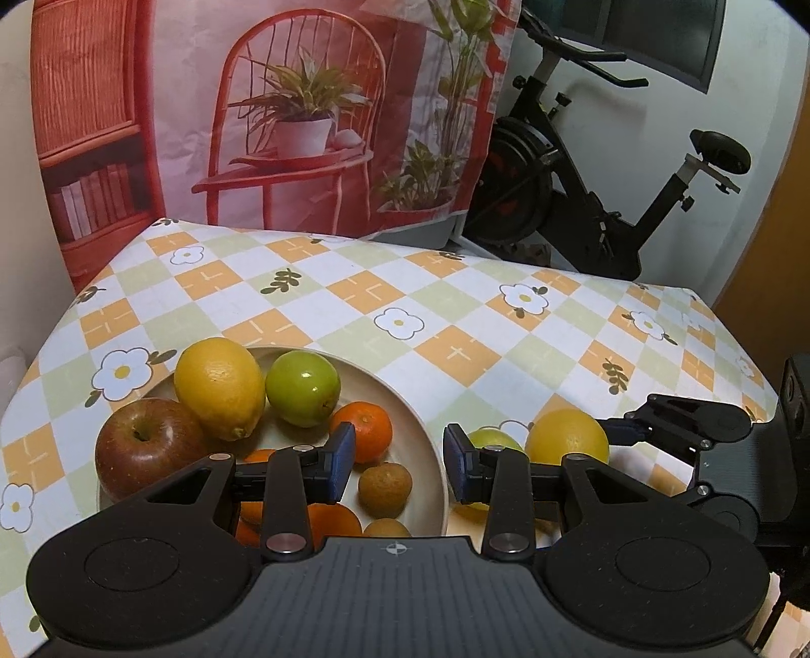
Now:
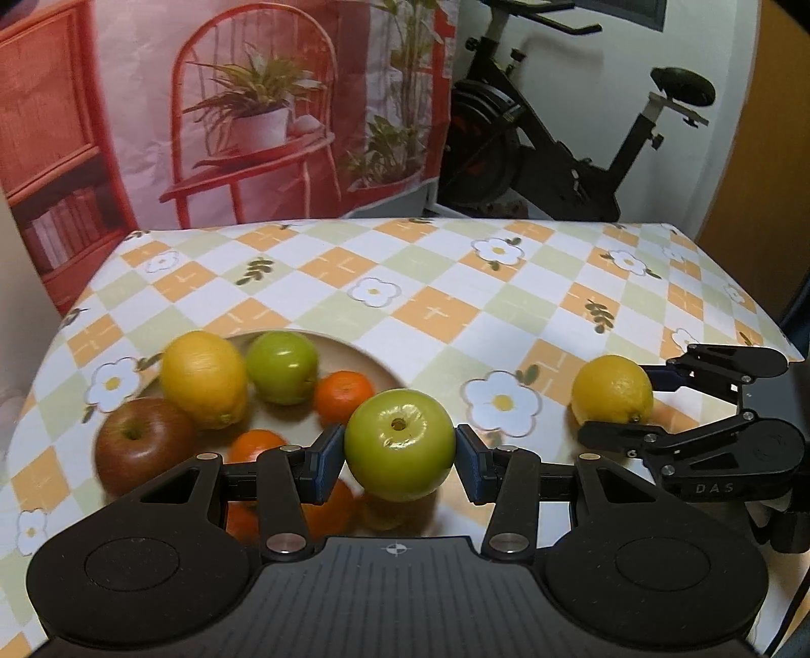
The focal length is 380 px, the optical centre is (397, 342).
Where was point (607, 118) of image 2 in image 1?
[641, 174]
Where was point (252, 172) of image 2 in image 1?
[287, 177]
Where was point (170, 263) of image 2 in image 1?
[196, 259]
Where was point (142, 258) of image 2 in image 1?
[167, 247]
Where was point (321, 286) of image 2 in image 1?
[347, 309]
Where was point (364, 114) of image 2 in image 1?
[405, 137]
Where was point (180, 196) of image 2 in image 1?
[212, 189]
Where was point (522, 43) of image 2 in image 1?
[568, 88]
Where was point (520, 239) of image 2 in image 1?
[546, 289]
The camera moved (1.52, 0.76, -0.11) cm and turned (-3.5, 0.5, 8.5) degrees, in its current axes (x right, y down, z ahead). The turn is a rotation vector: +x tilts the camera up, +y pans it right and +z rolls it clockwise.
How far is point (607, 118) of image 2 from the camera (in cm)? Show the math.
Same point in image 1: (641, 174)
Lens distortion: too large to triangulate
Estimated depth: about 106.1 cm
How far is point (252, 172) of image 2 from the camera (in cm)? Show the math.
Same point in image 1: (287, 177)
Lens distortion: too large to triangulate
Estimated depth: about 71.5 cm
